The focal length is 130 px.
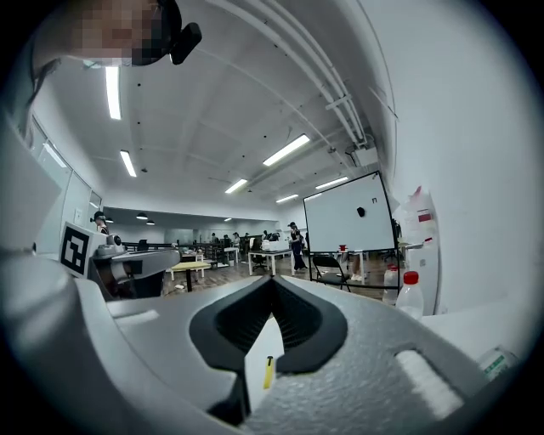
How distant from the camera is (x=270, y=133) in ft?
9.464

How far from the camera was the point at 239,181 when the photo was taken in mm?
3688

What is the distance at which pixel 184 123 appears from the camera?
2.222 meters

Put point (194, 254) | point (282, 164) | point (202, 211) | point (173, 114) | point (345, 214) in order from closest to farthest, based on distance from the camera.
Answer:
point (345, 214), point (173, 114), point (194, 254), point (282, 164), point (202, 211)

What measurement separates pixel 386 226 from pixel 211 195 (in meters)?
5.401

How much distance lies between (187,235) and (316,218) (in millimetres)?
5446

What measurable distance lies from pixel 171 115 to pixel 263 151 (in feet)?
8.266

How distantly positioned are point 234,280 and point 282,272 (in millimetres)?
1495

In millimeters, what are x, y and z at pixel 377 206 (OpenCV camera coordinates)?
(1168, -74, 1192)

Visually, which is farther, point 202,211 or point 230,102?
point 202,211

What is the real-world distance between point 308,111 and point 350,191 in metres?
2.040

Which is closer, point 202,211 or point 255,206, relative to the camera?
point 202,211

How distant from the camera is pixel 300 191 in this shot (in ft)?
18.571

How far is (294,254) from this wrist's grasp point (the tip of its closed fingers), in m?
3.819

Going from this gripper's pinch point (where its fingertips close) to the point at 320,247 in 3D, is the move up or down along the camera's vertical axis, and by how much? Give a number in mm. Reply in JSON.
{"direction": "down", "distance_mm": 453}

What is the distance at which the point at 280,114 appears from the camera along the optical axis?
2.336 meters

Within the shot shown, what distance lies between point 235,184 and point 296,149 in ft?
6.961

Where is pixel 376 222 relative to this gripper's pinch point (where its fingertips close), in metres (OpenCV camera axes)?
(1.167, 0.043, 1.090)

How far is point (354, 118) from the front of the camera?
4.985 ft

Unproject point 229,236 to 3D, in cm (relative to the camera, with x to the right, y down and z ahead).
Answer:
(-206.8, 109.7, 586.5)

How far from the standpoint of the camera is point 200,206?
181.29 inches

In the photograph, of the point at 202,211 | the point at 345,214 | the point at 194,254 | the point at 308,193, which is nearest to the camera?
the point at 345,214

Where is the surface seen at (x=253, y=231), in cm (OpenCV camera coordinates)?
(-89.9, 85.5, 602.1)

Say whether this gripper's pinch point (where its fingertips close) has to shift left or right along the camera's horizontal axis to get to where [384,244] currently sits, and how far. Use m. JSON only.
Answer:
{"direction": "right", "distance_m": 1.219}

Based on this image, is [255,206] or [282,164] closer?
[282,164]

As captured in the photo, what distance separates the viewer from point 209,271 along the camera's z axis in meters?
4.048

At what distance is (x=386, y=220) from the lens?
111.4 centimetres
